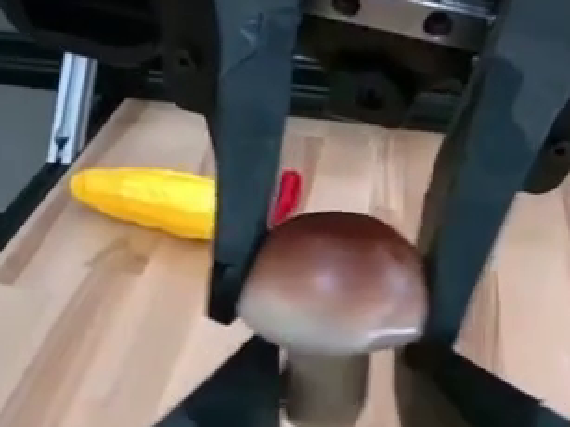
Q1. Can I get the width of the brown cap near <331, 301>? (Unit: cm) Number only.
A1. 2.5

